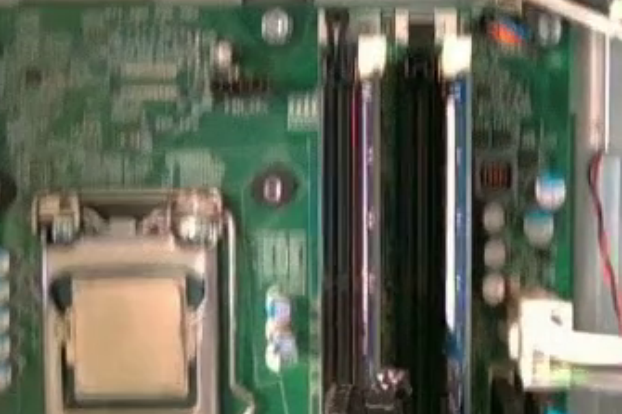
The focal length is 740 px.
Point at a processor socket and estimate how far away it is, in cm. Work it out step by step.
Pixel: (129, 283)
Endpoints: (45, 317), (218, 314)
Apparent span = √((218 − 45)² + (317 − 314)²) = 173 px
Real span ≈ 4.5 cm
Distance = focal length × real span ÷ apparent span = 740 × 4.5 ÷ 173 = 19.2 cm
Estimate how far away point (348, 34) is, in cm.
19.4
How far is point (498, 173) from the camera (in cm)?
19.3
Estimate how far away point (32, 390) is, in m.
0.197
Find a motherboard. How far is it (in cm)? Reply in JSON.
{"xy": [64, 255], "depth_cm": 19.3}
